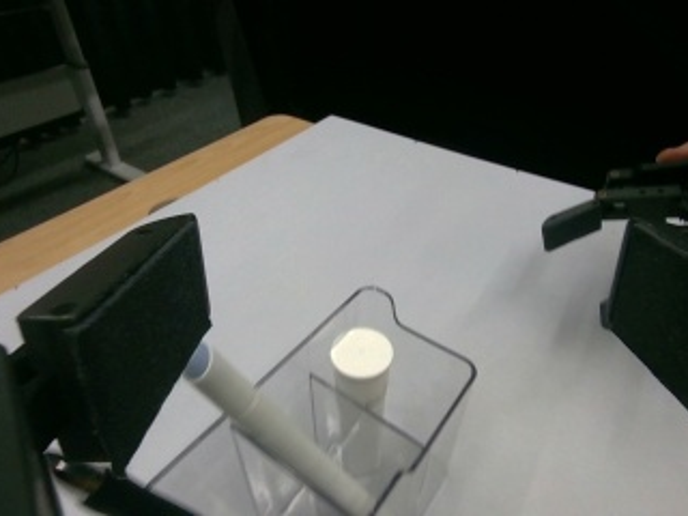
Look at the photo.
The pen at (271, 424) and the tube at (360, 360) differ in depth, and the closer of them is the pen.
Along the optical axis, point (583, 314) is offset behind point (394, 379) by 0.103 meters.
The direct distance between the pen at (271, 424) and the tube at (360, 360) works out to 0.051 meters.
The distance from point (493, 145) to point (394, 115) is 0.257 meters.
Seen from the camera, point (493, 145) lies at a depth of 0.891 meters.
The depth of point (394, 115) is 1.047 meters.
